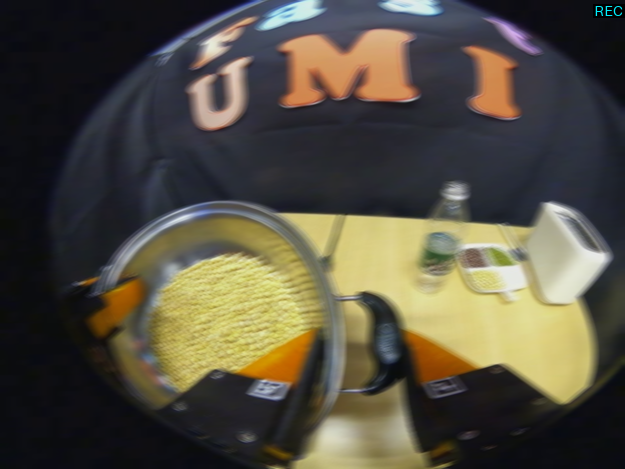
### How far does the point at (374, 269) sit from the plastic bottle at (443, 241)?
A string stretched from the plastic bottle at (443, 241) to the point at (374, 269) would measure 16.6 centimetres.

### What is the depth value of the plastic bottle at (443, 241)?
The camera's distance to the plastic bottle at (443, 241) comes out to 25.9 centimetres.

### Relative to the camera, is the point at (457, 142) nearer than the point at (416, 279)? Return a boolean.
False

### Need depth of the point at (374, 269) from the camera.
Relative to the camera, the point at (374, 269) sits at a depth of 39.4 centimetres.

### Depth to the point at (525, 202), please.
From the viewpoint of this photo, the point at (525, 202) is 43.2 centimetres away.

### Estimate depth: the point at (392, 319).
The point at (392, 319) is at a depth of 10.6 centimetres.

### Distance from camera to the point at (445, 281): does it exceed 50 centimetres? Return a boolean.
False

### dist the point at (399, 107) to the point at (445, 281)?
The point at (445, 281) lies at a distance from the point at (399, 107) of about 49.5 centimetres.

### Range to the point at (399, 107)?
The depth of the point at (399, 107) is 42.3 centimetres.

